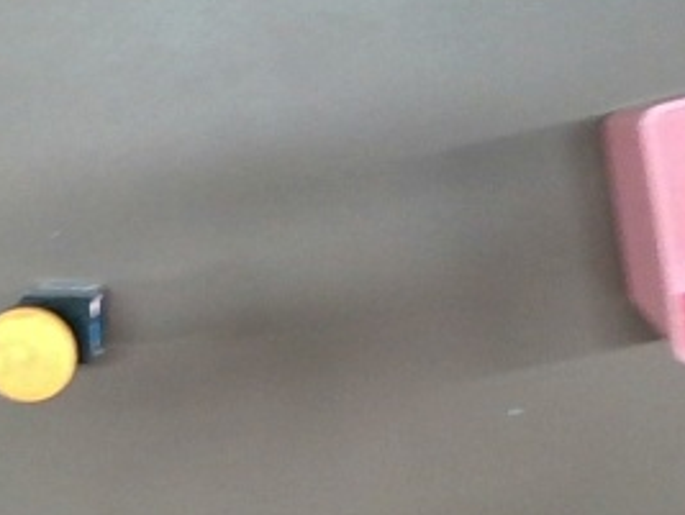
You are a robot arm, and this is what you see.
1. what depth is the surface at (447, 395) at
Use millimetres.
~492mm
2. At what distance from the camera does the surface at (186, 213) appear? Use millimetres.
~465mm
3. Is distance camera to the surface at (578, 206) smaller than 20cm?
No
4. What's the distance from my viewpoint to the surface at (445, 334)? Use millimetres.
~487mm
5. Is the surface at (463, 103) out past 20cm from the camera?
Yes
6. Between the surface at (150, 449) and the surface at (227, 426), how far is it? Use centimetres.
~4.0cm
